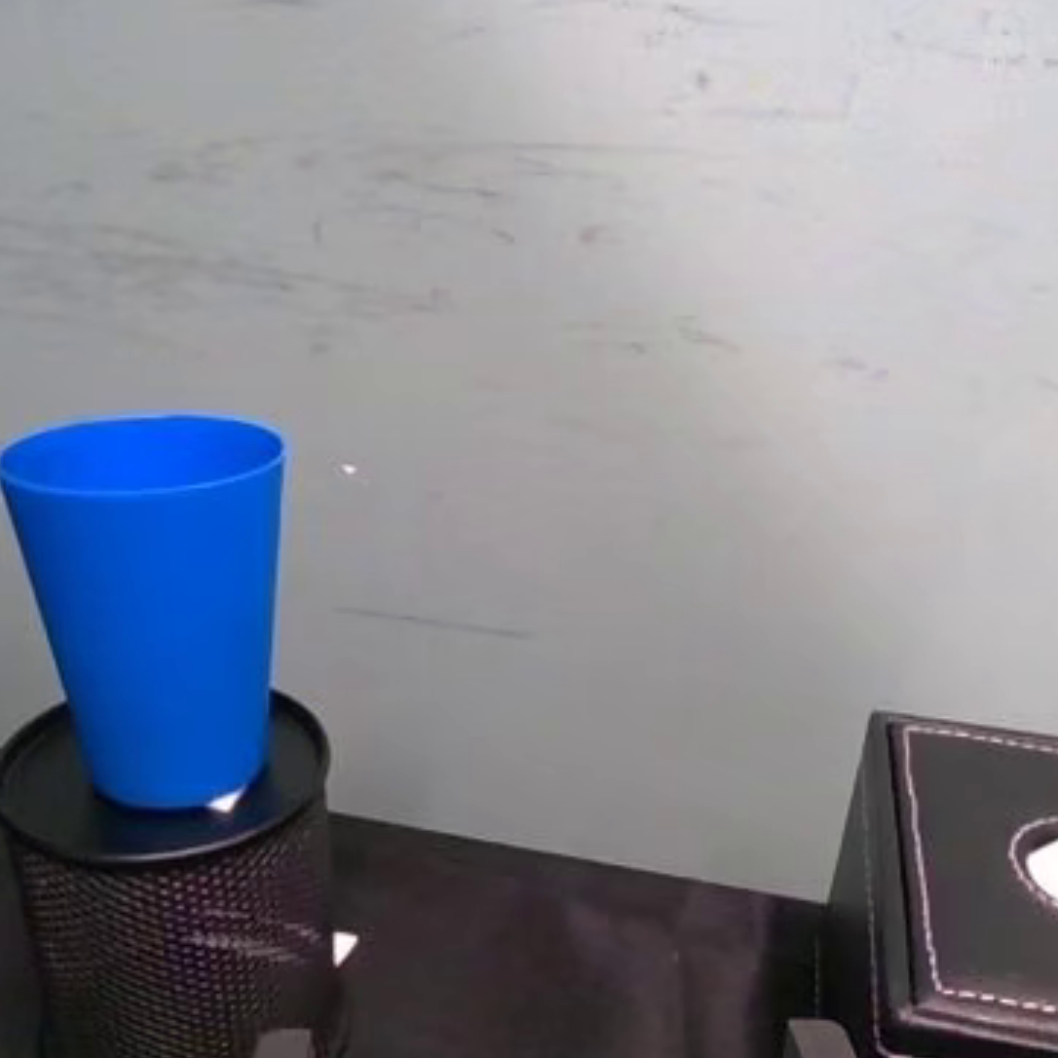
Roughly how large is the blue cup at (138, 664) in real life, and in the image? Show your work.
Actual size ≈ 9.4 cm
Edges: (138, 416), (138, 805)
Apparent size = 805 − 416 = 389 px
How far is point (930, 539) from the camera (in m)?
0.585
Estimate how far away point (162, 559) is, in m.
0.237
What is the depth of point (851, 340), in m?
0.552
